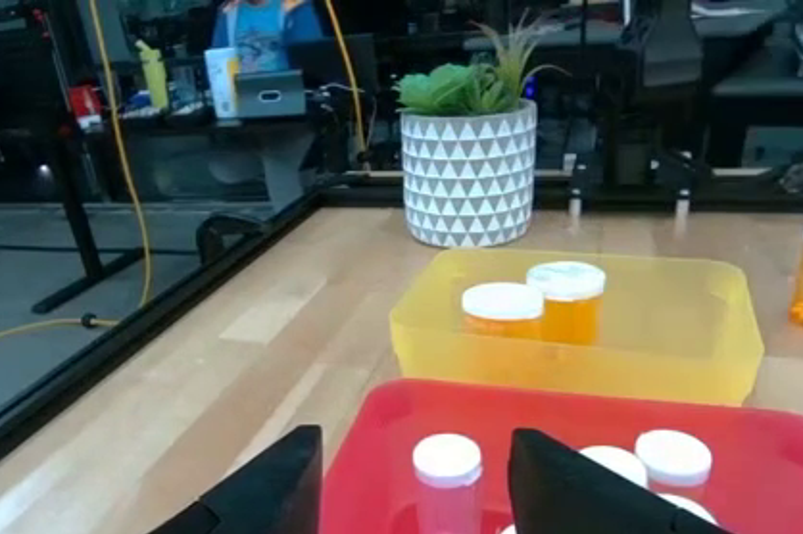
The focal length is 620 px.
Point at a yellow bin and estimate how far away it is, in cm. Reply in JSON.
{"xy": [640, 362], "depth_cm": 29.3}
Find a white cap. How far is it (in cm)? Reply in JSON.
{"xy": [444, 452], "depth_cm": 24.7}
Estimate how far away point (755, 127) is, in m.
0.908
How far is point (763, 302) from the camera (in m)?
0.466
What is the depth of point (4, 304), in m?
2.724
